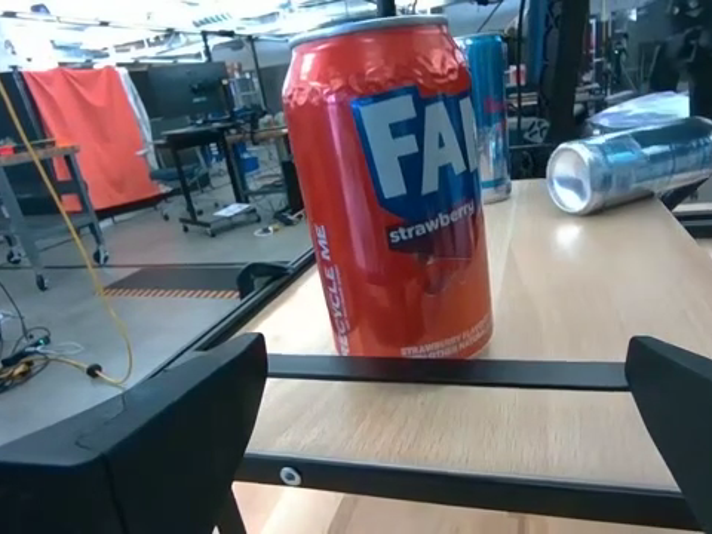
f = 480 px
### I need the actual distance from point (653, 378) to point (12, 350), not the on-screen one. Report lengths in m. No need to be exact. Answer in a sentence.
In the real scene, point (653, 378) and point (12, 350) are separated by 3.7 m, point to point.

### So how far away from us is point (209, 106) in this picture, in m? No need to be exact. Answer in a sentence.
The camera sees point (209, 106) at a depth of 4.5 m.

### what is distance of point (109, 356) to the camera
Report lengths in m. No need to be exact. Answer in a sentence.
Along the camera's viewing axis, point (109, 356) is 2.7 m out.

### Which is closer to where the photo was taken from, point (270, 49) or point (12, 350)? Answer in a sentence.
Comparing how far point (270, 49) and point (12, 350) are from the camera, the nearer is point (12, 350).

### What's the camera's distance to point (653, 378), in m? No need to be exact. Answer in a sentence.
The distance between the camera and point (653, 378) comes out to 0.1 m.

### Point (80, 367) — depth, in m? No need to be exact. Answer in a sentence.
The distance between the camera and point (80, 367) comes out to 2.7 m.

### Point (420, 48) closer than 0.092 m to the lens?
no

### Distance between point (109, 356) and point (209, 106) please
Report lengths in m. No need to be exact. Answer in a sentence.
Taking depth into account, point (109, 356) and point (209, 106) are 2.7 m apart.

